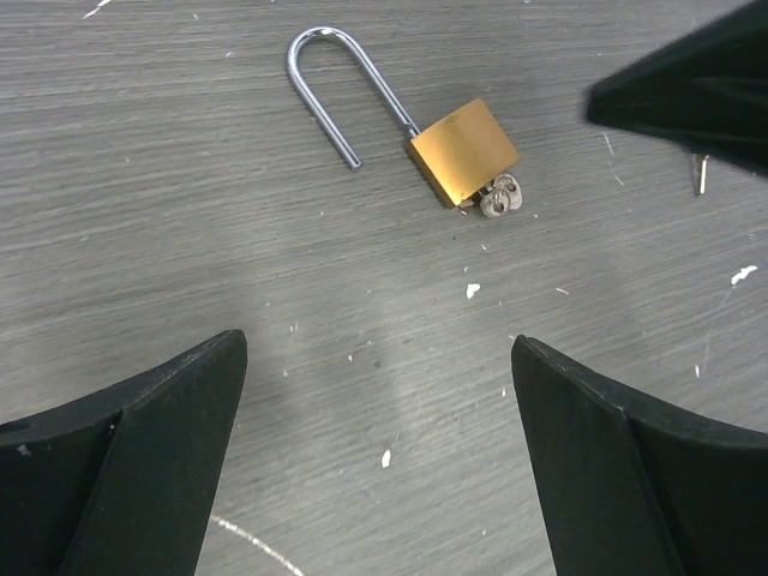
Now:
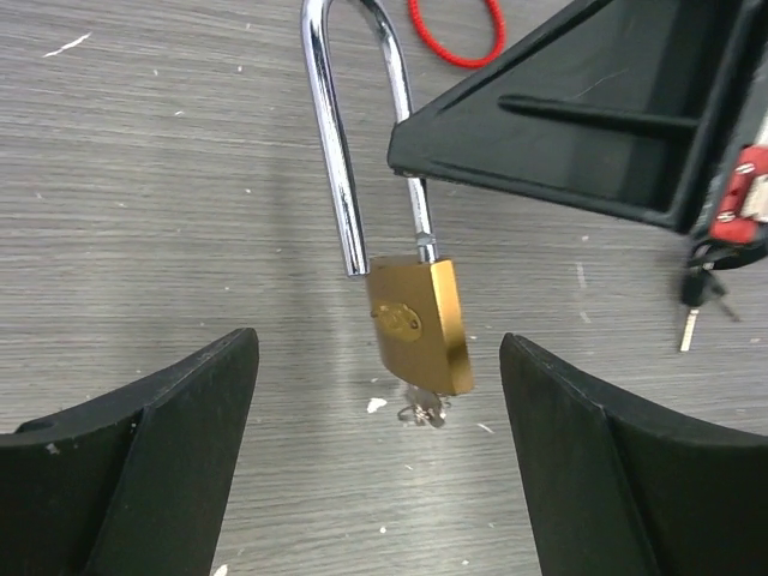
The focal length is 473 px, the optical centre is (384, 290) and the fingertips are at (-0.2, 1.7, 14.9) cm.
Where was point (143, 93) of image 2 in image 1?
[190, 39]
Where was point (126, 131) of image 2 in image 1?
[186, 80]
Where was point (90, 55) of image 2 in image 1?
[128, 9]
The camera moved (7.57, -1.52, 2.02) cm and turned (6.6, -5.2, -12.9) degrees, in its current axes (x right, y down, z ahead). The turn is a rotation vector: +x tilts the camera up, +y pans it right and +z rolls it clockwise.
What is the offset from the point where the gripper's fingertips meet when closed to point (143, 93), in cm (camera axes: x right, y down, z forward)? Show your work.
Same point in image 1: (190, 39)
Lens distortion: small
Corrected for the turn = (190, 39) rotated by (-6.6, 5.2, 12.9) degrees = (297, 81)
Disparity in x = 297 - 143 = 154 px
Pixels from centre = 297 - 384 = -87 px
Depth = (focal length * move right - pixels from centre * move ahead) / disparity = (473 * 7.57 - (-87) * 2.02) / 154 = (3580.61 - (-175.74)) / 154 = 3756.35 / 154 = 24.4 cm
Right of the camera ≈ -12.6 cm
Down from the camera ≈ -10.3 cm
Offset = (right, down, depth) - fingertips = (-12.6, -10.3, 24.4) - (-0.2, 1.7, 14.9) = (-12.4, -12.0, 9.5) cm
Between the fingers? no
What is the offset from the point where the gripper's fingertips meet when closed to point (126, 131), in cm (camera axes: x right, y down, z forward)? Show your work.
Same point in image 1: (186, 80)
Lens distortion: small
Corrected for the turn = (186, 80) rotated by (-6.6, 5.2, 12.9) degrees = (284, 116)
Disparity in x = 284 - 126 = 158 px
Pixels from centre = 284 - 384 = -100 px
Depth = (focal length * move right - pixels from centre * move ahead) / disparity = (473 * 7.57 - (-100) * 2.02) / 158 = (3580.61 - (-202)) / 158 = 3782.61 / 158 = 23.9 cm
Right of the camera ≈ -13.2 cm
Down from the camera ≈ -8.1 cm
Offset = (right, down, depth) - fingertips = (-13.2, -8.1, 23.9) - (-0.2, 1.7, 14.9) = (-13.0, -9.8, 9.0) cm
Between the fingers? no
